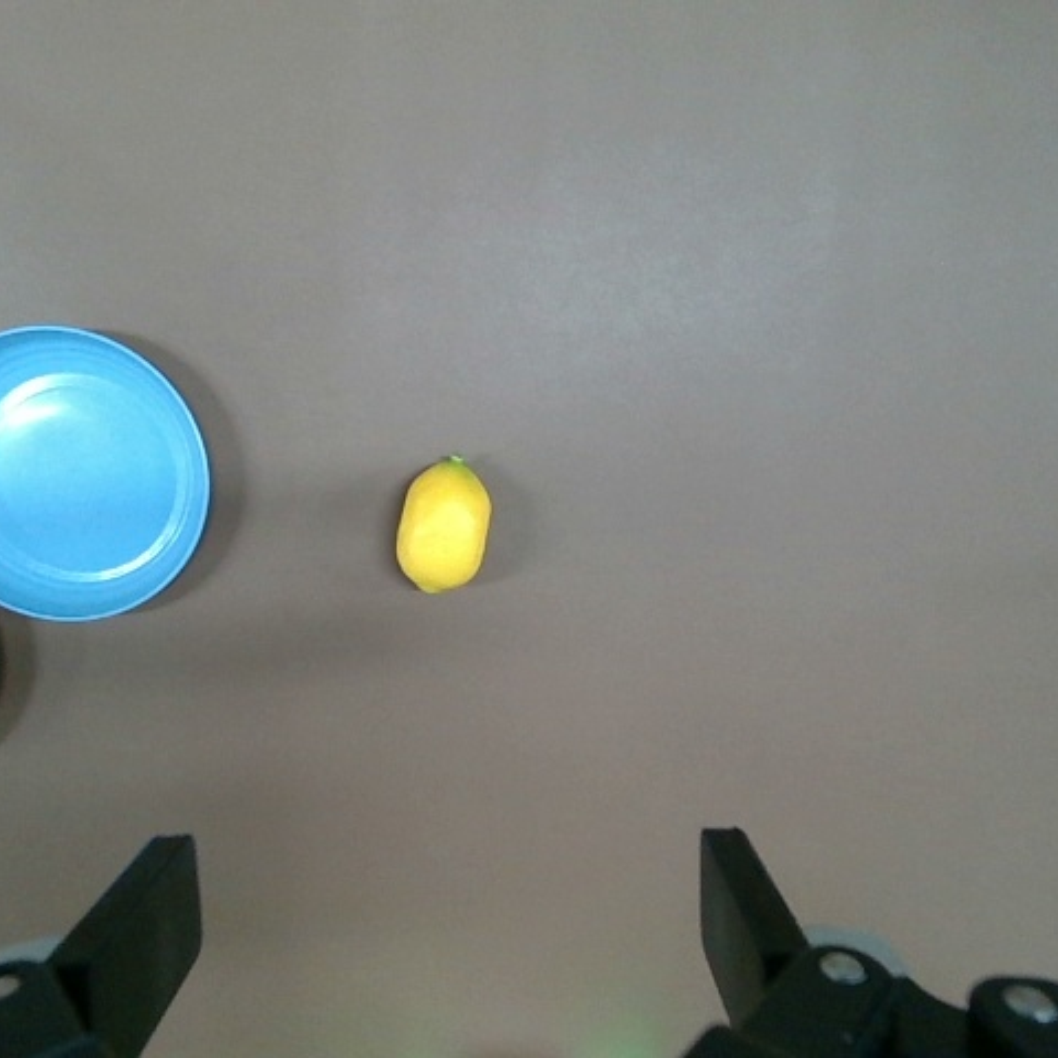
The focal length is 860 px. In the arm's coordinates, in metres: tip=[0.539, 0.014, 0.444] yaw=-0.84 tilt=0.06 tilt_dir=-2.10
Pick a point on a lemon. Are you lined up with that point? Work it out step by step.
Lemon: at (444, 525)
Going straight down, the gripper lands at: (472, 524)
Gap right in the picture ~ -0.017 m
Gap up in the picture ~ -0.001 m
Picture right, in the arm's axes = (cos(yaw), sin(yaw)) = (cos(-0.84), sin(-0.84)) = (0.667, -0.745)
Picture up, in the arm's axes = (-sin(yaw), cos(yaw)) = (0.745, 0.667)
Move = gap right * picture right + gap up * picture up = -0.017 * (0.667, -0.745) + (-0.001) * (0.745, 0.667) = (-0.012, 0.012) m
Target = tip + move = (0.539, 0.014) + (-0.012, 0.012) = (0.527, 0.026) m
Length of the move = sqrt((-0.012)**2 + 0.012**2) = 0.017 m
Lined up (within 0.02 m)? 0.017 < 0.02, so yes
